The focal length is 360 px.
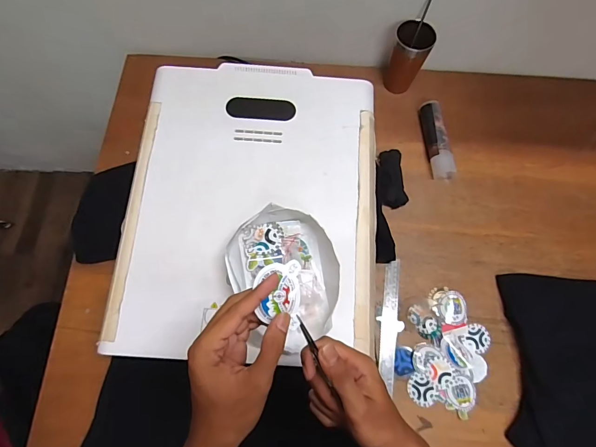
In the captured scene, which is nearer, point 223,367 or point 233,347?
point 223,367

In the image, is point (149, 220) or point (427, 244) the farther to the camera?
point (427, 244)

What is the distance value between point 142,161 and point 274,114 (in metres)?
0.24

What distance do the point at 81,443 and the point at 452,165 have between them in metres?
0.87

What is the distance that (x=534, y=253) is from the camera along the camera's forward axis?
2.481 ft

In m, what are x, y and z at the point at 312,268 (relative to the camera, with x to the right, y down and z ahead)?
(0.022, 0.070, 0.558)

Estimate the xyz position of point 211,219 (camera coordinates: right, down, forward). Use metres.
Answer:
(-0.139, -0.006, 0.577)

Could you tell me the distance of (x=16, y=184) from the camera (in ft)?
5.39

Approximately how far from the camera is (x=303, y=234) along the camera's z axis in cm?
56.7

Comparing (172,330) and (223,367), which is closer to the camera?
(223,367)

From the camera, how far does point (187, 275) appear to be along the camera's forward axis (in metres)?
0.55

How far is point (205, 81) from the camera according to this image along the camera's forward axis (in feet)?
2.12

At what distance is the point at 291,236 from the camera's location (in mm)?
563

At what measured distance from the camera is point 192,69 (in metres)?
0.65

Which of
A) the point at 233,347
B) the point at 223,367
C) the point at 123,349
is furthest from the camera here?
the point at 123,349

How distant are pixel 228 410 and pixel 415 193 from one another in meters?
0.62

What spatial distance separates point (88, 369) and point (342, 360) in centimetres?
54.6

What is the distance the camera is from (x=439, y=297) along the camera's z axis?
0.71m

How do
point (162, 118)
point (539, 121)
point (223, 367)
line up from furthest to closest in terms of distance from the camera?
point (539, 121) > point (162, 118) > point (223, 367)

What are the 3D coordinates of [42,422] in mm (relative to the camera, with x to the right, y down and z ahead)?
(-437, 341, 614)

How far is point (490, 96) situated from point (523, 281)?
0.53 m

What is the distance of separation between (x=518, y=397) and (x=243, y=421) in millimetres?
597

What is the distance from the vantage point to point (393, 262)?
733 mm
